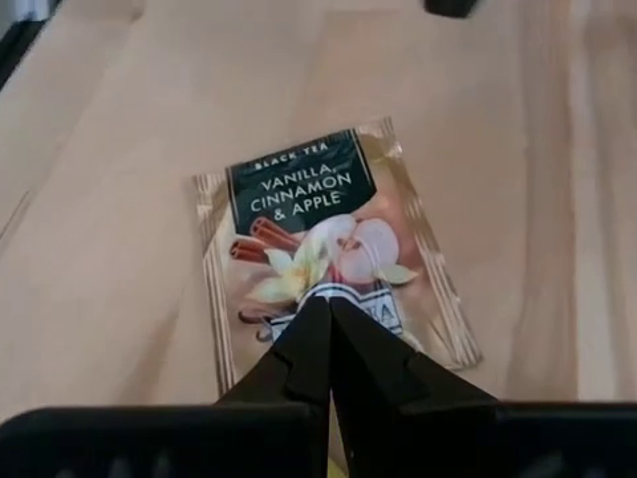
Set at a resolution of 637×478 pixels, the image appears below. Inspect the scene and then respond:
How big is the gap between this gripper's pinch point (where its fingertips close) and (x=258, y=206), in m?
0.03

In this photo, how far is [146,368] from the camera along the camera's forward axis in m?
0.10

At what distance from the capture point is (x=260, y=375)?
6.5 cm

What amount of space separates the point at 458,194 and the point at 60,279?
10.3 cm

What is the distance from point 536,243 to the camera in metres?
0.10

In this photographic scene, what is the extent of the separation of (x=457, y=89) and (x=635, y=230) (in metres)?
0.05

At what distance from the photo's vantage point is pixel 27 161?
125 mm

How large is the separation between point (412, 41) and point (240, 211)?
0.07 meters

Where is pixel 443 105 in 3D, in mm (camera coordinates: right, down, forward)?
(33, -36, 117)

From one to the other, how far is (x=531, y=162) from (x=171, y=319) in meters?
0.10

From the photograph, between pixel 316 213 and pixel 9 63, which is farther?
pixel 9 63

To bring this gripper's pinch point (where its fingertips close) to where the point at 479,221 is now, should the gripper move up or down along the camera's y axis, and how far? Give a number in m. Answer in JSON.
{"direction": "up", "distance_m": 0.023}

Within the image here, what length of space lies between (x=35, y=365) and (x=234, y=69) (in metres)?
0.10

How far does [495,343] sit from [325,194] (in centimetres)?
5.2

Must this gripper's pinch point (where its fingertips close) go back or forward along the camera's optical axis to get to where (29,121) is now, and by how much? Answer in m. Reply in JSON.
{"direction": "forward", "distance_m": 0.022}

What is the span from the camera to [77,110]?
0.428 ft

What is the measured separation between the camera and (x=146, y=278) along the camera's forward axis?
105mm

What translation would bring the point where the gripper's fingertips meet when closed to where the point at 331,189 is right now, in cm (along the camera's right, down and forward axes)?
(-0.1, -3.1, 0.1)

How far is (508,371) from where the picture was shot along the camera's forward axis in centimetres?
8.9

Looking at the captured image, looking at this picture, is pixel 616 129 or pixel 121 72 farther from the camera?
pixel 121 72

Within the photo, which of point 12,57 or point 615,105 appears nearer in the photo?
point 615,105

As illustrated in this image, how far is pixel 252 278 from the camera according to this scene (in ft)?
0.33

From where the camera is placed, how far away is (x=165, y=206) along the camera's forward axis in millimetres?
113

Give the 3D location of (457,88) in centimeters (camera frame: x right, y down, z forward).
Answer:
(3.8, -4.1, 11.9)

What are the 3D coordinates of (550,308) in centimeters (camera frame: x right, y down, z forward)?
(4.9, 1.5, 9.3)
